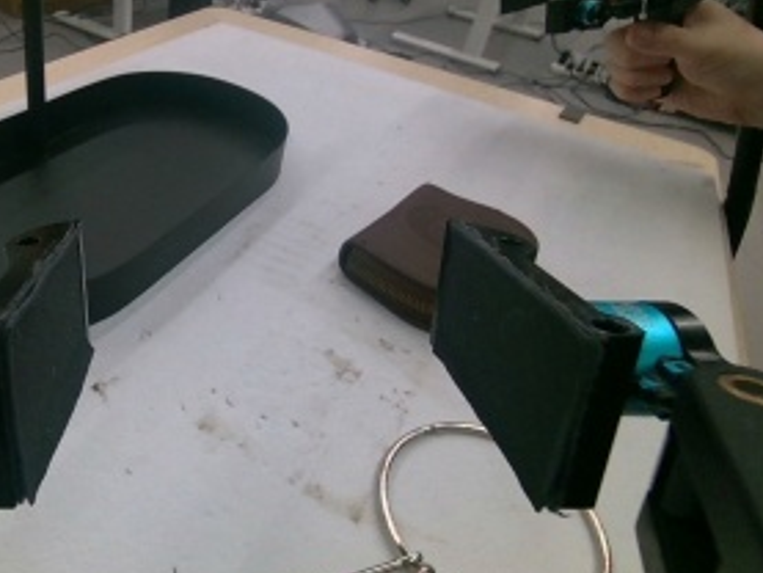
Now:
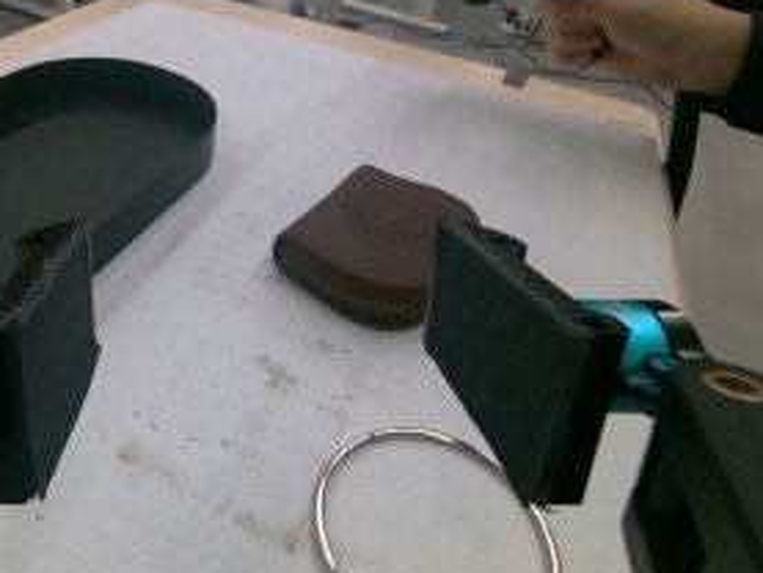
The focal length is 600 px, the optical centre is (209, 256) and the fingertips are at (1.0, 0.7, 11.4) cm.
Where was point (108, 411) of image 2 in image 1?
[188, 388]
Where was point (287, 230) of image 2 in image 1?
[353, 238]
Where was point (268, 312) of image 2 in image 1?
[333, 311]
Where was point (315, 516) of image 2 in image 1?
[379, 493]
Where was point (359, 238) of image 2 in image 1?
[422, 248]
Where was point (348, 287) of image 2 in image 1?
[411, 293]
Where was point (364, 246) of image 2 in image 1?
[428, 256]
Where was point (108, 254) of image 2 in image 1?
[185, 250]
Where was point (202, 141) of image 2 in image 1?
[272, 155]
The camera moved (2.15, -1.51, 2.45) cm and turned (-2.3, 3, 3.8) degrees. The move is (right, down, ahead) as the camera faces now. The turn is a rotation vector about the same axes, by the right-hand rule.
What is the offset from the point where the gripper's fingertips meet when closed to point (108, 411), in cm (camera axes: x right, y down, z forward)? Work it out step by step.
Match in image 1: (188, 388)
Lens distortion: small
Without the rotation = (188, 388) rotated by (2.3, -3, -3.8) degrees = (165, 365)
Parallax in x = 165 - 108 = 57 px
Pixels from centre = 165 - 209 = -44 px
Depth = (focal length * move right - pixels from centre * move ahead) / parallax = (600 * 2.15 - (-44) * 2.45) / 57 = (1290 - (-107.8)) / 57 = 1397.8 / 57 = 24.5 cm
Right of the camera = (x - centre x) * depth / focal length = (108 - 209) * 24.5 / 600 = -4.1 cm
Down from the camera = (y - centre y) * depth / focal length = (411 - 256) * 24.5 / 600 = 6.3 cm
Offset = (right, down, depth) - fingertips = (-4.1, 6.3, 24.5) - (1.0, 0.7, 11.4) = (-5.1, 5.6, 13.1) cm
Would closing now pinch that exact spot? no
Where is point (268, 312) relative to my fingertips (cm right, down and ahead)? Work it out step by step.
Match in image 1: (333, 311)
Lens distortion: small
Without the rotation = (333, 311) rotated by (2.3, -3, -3.8) degrees = (303, 279)
Parallax in x = 303 - 268 = 35 px
Pixels from centre = 303 - 209 = 94 px
Depth = (focal length * move right - pixels from centre * move ahead) / parallax = (600 * 2.15 - 94 * 2.45) / 35 = (1290 - 230.3) / 35 = 1059.7 / 35 = 30.3 cm
Right of the camera = (x - centre x) * depth / focal length = (268 - 209) * 30.3 / 600 = 3.0 cm
Down from the camera = (y - centre y) * depth / focal length = (312 - 256) * 30.3 / 600 = 2.8 cm
Offset = (right, down, depth) - fingertips = (3.0, 2.8, 30.3) - (1.0, 0.7, 11.4) = (2.0, 2.1, 18.9) cm
Would closing now pinch that exact spot? no
